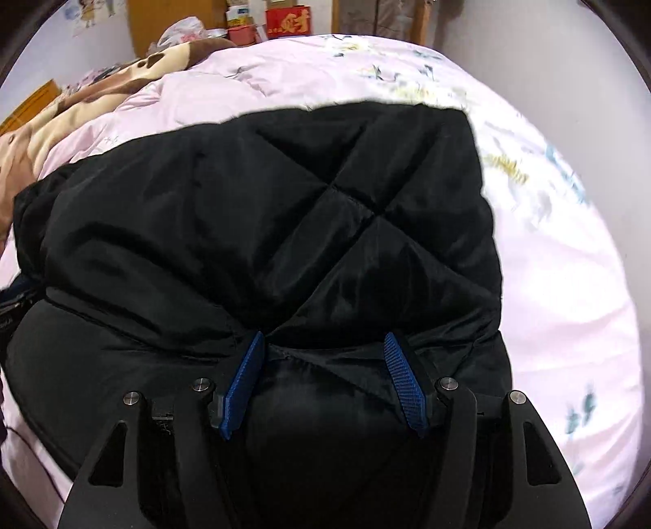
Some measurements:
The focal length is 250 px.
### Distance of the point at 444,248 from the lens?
The camera is 11.2 centimeters from the point at 444,248.

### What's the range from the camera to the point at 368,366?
The camera is 11.2 centimeters from the point at 368,366.

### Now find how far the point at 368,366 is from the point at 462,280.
6.3 centimeters or so.

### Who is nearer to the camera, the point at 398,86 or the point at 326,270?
It's the point at 326,270.

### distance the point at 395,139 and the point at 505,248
That's roughly 14.4 centimeters.

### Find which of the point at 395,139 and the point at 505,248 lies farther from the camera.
That would be the point at 505,248.

